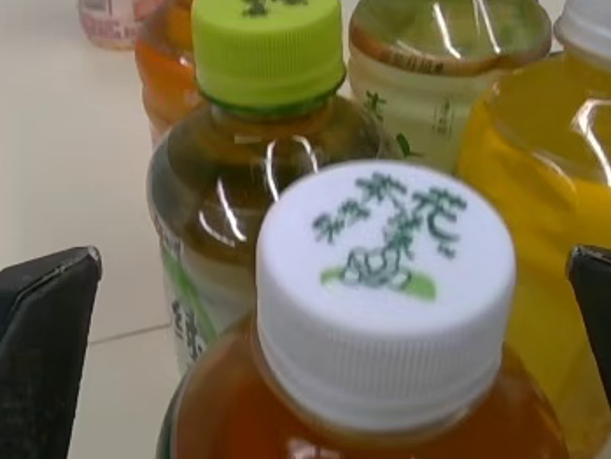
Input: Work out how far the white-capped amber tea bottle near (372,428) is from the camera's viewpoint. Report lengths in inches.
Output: Looks like 3.1 in.
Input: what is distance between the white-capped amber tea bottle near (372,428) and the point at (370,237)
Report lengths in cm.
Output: Estimated: 2.2 cm.
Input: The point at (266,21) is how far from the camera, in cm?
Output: 12.4 cm, roughly.
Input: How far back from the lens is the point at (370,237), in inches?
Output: Its depth is about 3.1 in.
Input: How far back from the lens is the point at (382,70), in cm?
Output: 20.2 cm, roughly.
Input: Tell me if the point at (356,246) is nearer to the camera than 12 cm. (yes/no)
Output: yes
